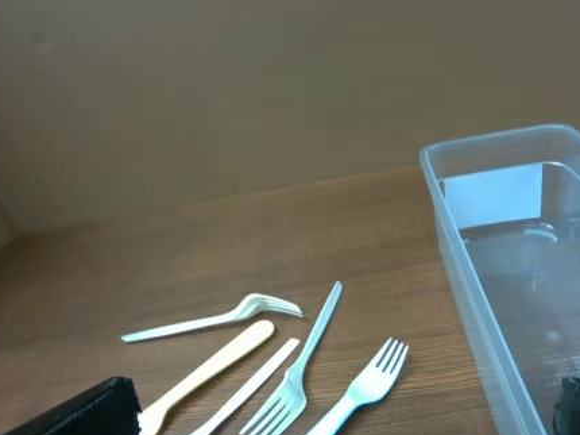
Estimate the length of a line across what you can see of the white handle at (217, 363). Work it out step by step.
Physical size ≈ 10.7 cm
Endpoints: (157, 408), (272, 323)
Size in the image = sqrt((272 - 157)^2 + (408 - 323)^2) = 143 px
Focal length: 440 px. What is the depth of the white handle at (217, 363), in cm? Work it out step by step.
Distance from the camera = focal length * physical size / size in the image = 440 * 10.7 / 143 = 32.9 cm
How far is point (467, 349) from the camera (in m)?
0.32
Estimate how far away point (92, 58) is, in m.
0.53
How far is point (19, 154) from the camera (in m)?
0.59
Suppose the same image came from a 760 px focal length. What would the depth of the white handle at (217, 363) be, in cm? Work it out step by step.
Distance from the camera = focal length * physical size / size in the image = 760 * 10.7 / 143 = 56.9 cm
